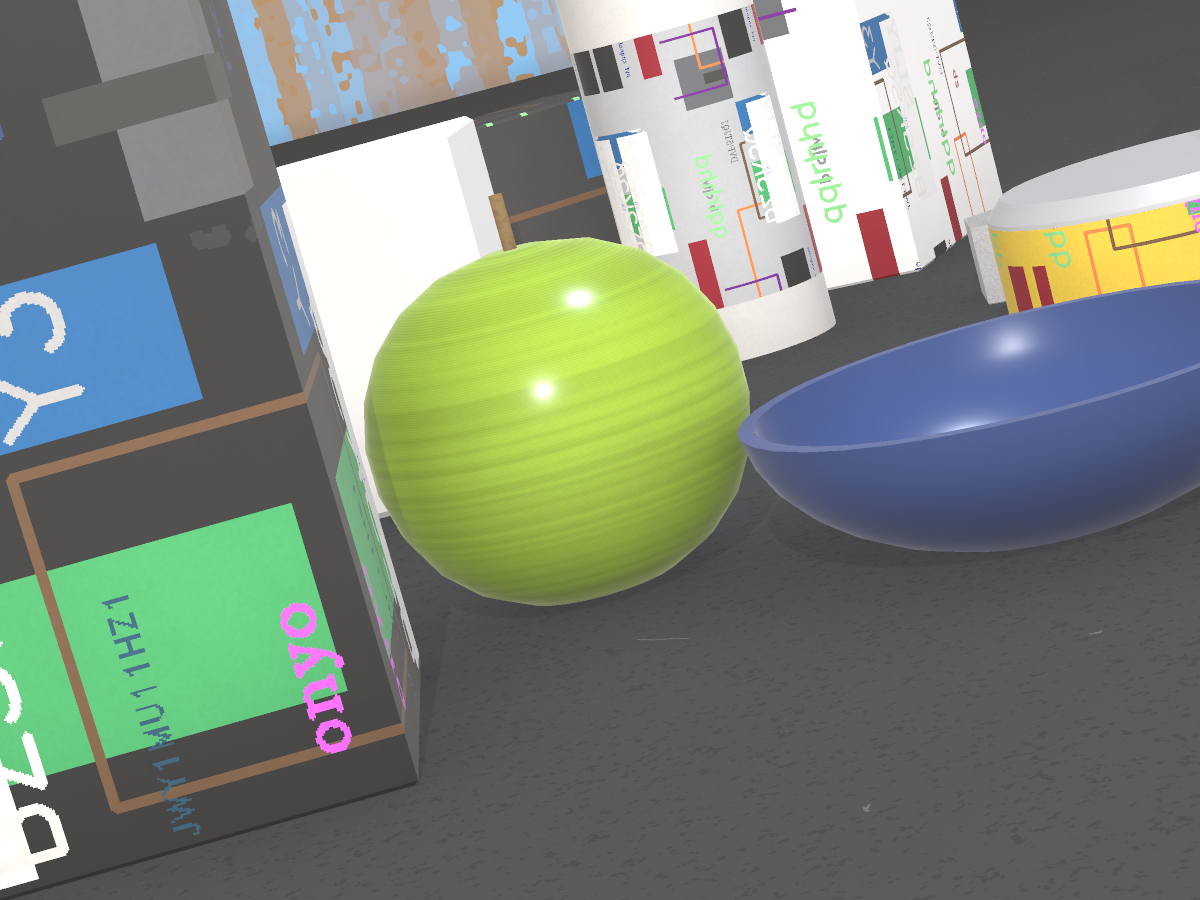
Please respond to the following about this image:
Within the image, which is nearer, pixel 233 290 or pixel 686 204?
pixel 233 290

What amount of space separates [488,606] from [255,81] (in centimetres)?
327.2

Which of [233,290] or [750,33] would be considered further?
[750,33]

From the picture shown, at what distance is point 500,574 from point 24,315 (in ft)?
0.37

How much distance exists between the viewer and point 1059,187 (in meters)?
0.59

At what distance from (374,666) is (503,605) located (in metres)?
0.11

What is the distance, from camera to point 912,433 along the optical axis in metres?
0.48

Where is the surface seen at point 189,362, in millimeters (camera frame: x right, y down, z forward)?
(-59, -13, 379)

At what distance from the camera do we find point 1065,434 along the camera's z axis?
39.8 centimetres

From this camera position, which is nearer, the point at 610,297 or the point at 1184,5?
the point at 610,297

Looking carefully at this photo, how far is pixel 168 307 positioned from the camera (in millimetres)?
377

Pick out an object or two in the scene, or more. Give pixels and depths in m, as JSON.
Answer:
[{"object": "bowl", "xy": [1005, 461], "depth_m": 0.400}]

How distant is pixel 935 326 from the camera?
66.9 centimetres

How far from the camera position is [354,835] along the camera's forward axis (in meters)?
0.38

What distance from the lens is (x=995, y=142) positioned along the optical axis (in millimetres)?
1073

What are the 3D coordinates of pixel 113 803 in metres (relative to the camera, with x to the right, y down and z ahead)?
(-0.072, 0.052, 0.389)

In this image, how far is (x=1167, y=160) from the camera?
584mm

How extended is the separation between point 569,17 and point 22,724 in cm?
35.6
